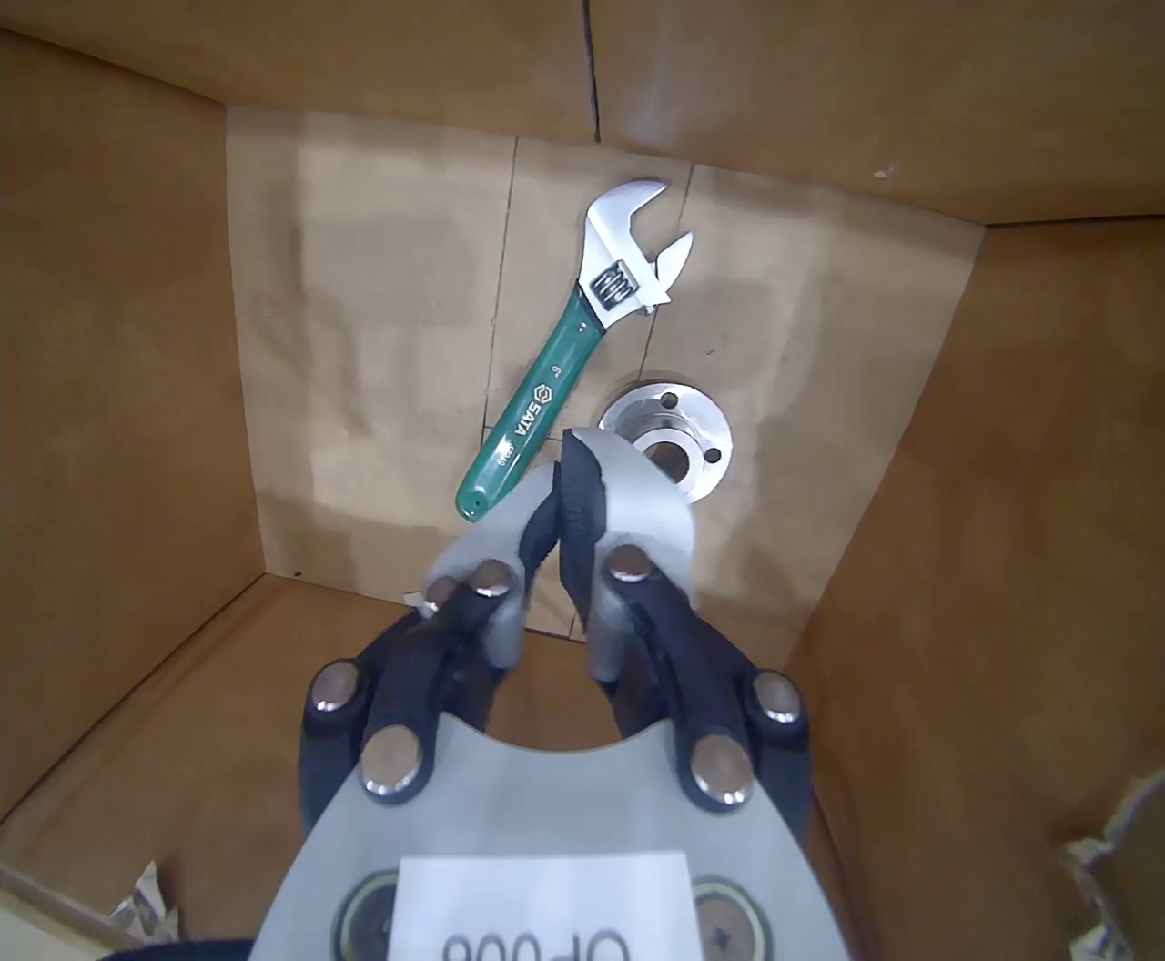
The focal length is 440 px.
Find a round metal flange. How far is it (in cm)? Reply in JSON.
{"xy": [670, 436], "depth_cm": 16.5}
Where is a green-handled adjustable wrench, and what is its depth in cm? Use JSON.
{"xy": [565, 365], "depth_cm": 17.4}
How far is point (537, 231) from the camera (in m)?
0.162
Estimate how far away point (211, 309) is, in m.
0.175
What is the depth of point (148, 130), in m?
0.130
